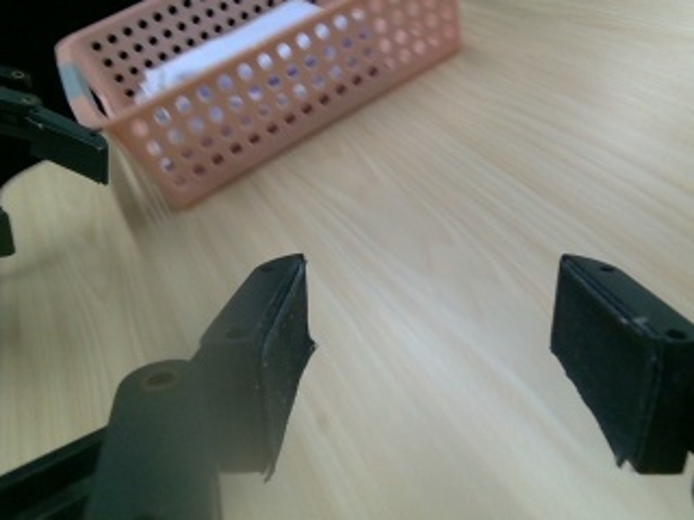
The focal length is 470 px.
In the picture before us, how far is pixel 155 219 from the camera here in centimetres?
36.1

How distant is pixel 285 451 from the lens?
8.33 inches

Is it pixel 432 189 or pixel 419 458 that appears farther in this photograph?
pixel 432 189

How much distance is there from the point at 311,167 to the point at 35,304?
0.682ft

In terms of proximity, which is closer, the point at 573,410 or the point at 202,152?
the point at 573,410

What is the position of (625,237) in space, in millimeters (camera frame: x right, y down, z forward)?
(141, -12, 226)

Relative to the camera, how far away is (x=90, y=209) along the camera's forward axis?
0.40 m

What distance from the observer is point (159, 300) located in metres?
0.30

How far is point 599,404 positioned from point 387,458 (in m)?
0.13

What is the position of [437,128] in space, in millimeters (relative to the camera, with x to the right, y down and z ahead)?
(65, -93, 331)

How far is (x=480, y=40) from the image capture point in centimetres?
39.3

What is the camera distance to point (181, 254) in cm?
32.4

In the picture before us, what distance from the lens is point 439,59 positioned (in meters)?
0.38

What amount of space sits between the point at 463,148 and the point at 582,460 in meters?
0.20

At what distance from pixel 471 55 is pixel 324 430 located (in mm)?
320

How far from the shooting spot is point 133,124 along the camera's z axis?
0.992 feet

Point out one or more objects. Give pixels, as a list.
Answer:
- white cloth (224, 44)

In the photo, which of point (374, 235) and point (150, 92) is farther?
point (150, 92)
